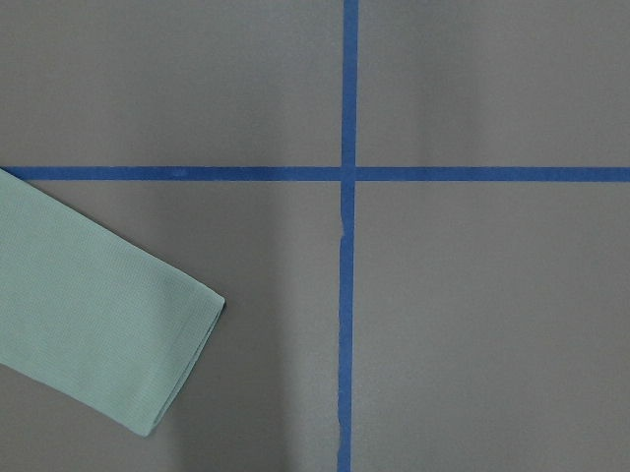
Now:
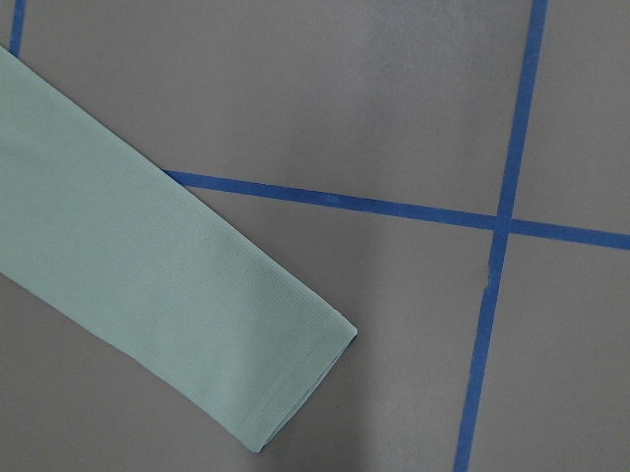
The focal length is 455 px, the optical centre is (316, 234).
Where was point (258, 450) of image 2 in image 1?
[146, 434]
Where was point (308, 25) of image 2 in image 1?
out of view
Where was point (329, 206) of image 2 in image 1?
[178, 179]
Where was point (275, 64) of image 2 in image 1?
[98, 40]
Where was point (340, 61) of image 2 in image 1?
[164, 29]
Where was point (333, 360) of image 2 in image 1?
[206, 332]
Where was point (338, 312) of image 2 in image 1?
[204, 284]
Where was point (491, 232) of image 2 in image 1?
[339, 183]
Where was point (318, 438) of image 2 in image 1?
[205, 410]
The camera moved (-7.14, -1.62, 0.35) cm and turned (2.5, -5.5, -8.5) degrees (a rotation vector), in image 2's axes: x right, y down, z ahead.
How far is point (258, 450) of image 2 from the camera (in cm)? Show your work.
In image 1: (146, 434)
Lens distortion: small
With the camera's turn undone = (146, 434) rotated by (-2.5, 5.5, 8.5) degrees = (163, 427)
Shift in x = 163 - 258 = -95 px
Pixels from centre = 163 - 316 = -153 px
Depth = (focal length * move right - pixels from centre * move ahead) / shift = (455 * (-7.14) - (-153) * 0.35) / (-95) = (-3248.7 - (-53.55)) / (-95) = -3195.15 / (-95) = 33.6 cm
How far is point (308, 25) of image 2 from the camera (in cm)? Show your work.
In image 1: out of view, so can't triangulate
Estimated depth: about 33.5 cm
